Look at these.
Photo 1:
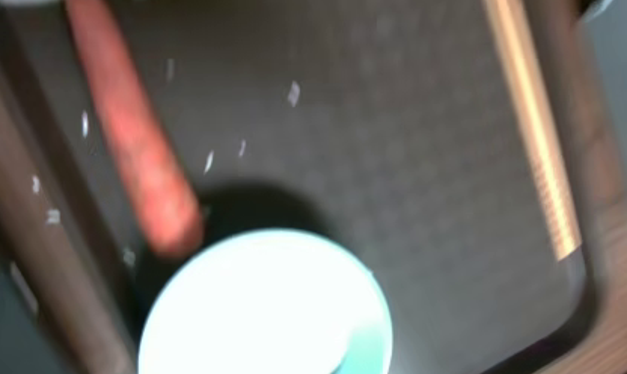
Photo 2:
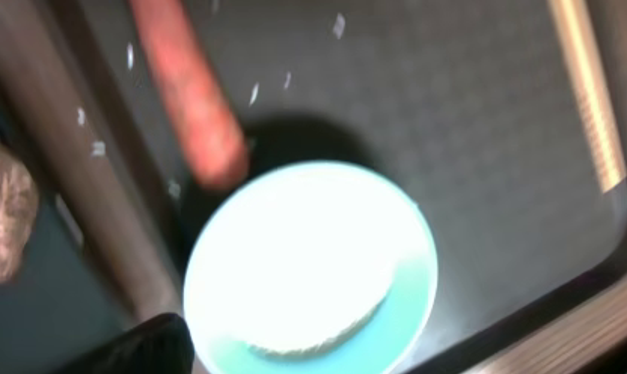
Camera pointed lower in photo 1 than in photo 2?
no
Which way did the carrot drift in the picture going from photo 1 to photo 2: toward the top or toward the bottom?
toward the top
